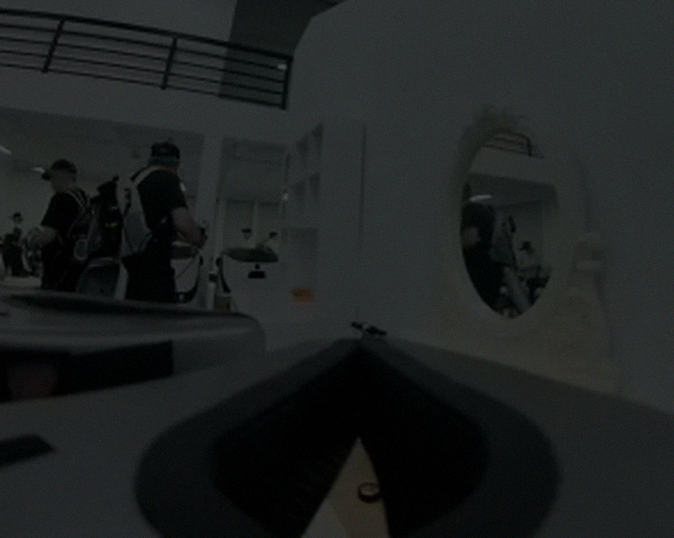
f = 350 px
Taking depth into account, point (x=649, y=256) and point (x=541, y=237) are 11.7 in apart.
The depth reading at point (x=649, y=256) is 23.2 in.
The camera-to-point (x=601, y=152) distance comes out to 26.0 in.
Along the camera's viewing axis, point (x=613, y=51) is 22.5 in out.
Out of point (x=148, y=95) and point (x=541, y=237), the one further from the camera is point (x=148, y=95).
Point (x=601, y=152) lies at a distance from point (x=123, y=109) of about 154.1 in.
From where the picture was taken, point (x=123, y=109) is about 119.3 in away.
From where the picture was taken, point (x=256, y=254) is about 123.3 in away.
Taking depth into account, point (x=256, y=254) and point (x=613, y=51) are 115.4 in apart.
